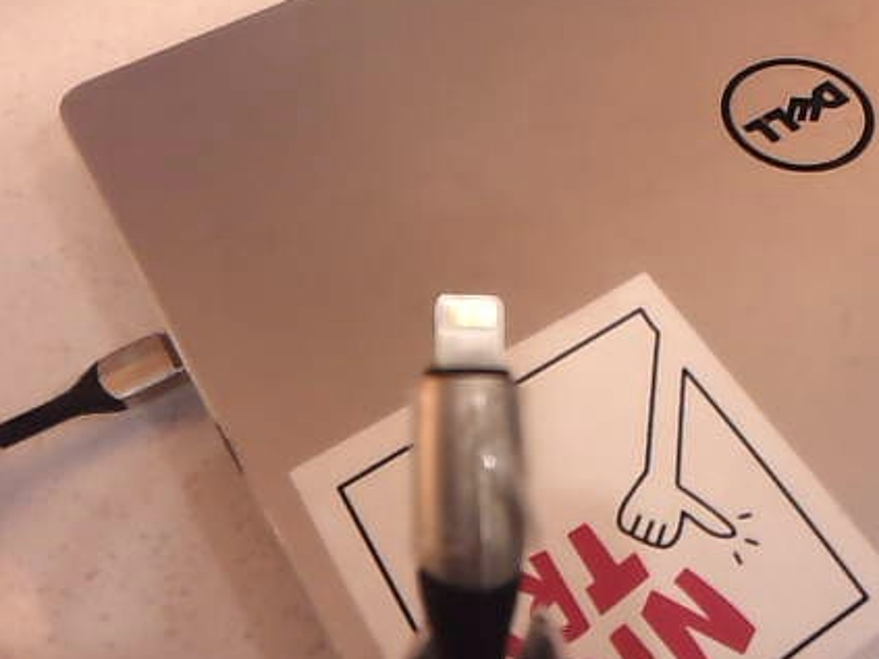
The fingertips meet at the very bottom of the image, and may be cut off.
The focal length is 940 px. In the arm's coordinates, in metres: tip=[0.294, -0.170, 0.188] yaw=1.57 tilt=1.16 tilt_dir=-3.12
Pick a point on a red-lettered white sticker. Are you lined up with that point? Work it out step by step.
Red-lettered white sticker: at (614, 543)
Where the gripper would land if it went straight down: below the picture
Error right in the picture ~ 0.014 m
Error up in the picture ~ 0.044 m
Picture right, in the arm's axes = (cos(yaw), sin(yaw)) = (cos(1.57), sin(1.57)) = (0.001, 1.000)
Picture up, in the arm's axes = (-sin(yaw), cos(yaw)) = (-1.000, 0.001)
Move = error right * picture right + error up * picture up = 0.014 * (0.001, 1.000) + 0.044 * (-1.000, 0.001) = (-0.044, 0.014) m
Goal = tip + move = (0.294, -0.170) + (-0.044, 0.014) = (0.250, -0.156) m
Length of the move = sqrt((-0.044)**2 + 0.014**2) = 0.046 m
Lined up (within 0.02 m)? 0.046 >= 0.02, so no
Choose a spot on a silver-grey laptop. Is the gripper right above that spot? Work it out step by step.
Silver-grey laptop: at (730, 294)
Where the gripper would land if it went straight down: below the picture
Error right in the picture ~ 0.041 m
Error up in the picture ~ 0.103 m
Picture right, in the arm's axes = (cos(yaw), sin(yaw)) = (cos(1.57), sin(1.57)) = (0.001, 1.000)
Picture up, in the arm's axes = (-sin(yaw), cos(yaw)) = (-1.000, 0.001)
Move = error right * picture right + error up * picture up = 0.041 * (0.001, 1.000) + 0.103 * (-1.000, 0.001) = (-0.103, 0.041) m
Goal = tip + move = (0.294, -0.170) + (-0.103, 0.041) = (0.191, -0.129) m
Length of the move = sqrt((-0.103)**2 + 0.041**2) = 0.111 m
Lined up (within 0.02 m)? 0.111 >= 0.02, so no
